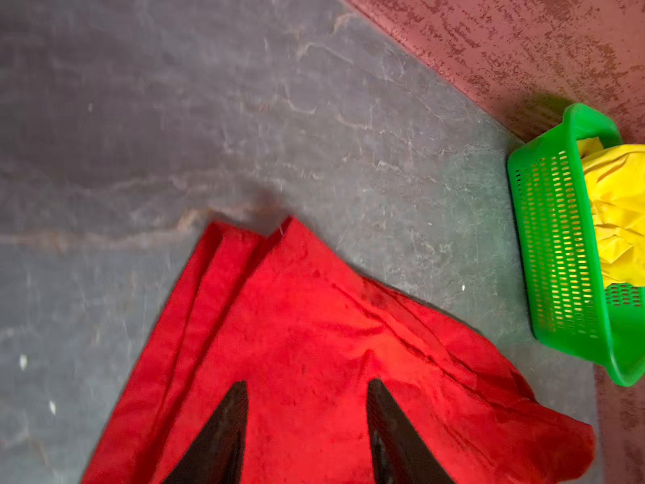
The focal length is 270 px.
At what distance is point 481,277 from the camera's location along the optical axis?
0.41 meters

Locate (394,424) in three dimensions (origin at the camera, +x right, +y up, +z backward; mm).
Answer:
(19, -45, -74)

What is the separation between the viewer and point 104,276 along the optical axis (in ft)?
0.55

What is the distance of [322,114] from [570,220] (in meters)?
0.38

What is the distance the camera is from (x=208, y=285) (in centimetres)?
19.4

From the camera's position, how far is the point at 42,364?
0.15m

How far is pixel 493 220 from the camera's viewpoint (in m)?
0.44

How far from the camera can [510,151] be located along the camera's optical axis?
0.50m

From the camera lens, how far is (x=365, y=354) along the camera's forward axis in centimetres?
25.2

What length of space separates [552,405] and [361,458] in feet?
1.37

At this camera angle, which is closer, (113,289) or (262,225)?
(113,289)

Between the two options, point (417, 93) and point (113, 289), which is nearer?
point (113, 289)

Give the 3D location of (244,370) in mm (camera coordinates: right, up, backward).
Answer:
(-60, -91, -204)

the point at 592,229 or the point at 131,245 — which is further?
the point at 592,229

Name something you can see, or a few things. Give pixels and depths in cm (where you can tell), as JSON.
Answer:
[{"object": "green perforated basket", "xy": [559, 251], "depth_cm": 41.4}, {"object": "yellow shorts", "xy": [642, 209]}]

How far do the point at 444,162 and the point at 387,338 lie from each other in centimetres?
25.6

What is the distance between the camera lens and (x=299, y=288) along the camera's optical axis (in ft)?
0.72

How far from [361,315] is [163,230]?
0.17 metres
